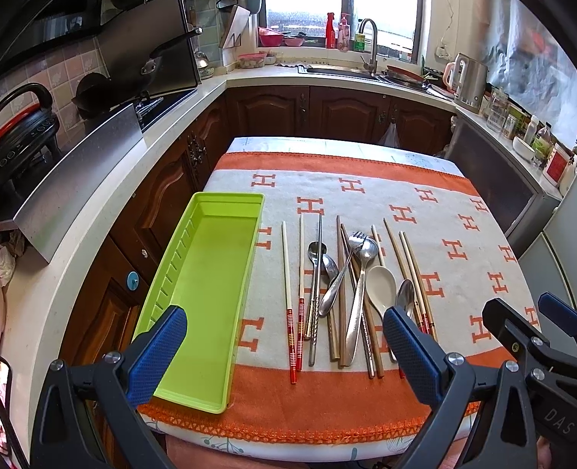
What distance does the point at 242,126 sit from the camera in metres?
0.98

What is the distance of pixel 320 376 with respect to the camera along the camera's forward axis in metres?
0.22

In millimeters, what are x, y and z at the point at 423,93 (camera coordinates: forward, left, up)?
(843, -656, 687)

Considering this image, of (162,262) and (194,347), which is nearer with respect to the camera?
(194,347)

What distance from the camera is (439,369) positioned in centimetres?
5.9

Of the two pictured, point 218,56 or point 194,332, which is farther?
point 218,56

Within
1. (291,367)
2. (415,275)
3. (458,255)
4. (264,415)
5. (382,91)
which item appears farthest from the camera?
(382,91)

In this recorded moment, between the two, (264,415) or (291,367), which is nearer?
(264,415)

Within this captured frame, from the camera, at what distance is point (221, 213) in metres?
0.38

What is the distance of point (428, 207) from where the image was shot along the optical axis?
16.50 inches

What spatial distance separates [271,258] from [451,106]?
1.16 m

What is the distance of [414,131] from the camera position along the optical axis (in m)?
0.95

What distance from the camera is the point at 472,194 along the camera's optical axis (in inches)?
18.37

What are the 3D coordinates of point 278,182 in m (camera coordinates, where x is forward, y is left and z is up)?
(0.454, 0.018, 0.103)

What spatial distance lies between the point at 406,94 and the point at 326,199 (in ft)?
2.73

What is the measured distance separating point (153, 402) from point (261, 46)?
1.65 metres

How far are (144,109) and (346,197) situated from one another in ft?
2.17

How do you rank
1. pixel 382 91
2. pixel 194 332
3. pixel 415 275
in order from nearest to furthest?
pixel 194 332 → pixel 415 275 → pixel 382 91

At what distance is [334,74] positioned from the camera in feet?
2.95

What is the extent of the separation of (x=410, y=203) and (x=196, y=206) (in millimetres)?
399

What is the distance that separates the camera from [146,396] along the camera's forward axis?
0.195 feet

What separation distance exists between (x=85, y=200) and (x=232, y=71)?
1072mm

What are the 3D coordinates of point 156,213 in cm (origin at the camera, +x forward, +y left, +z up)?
(46.8, 29.7, 4.8)
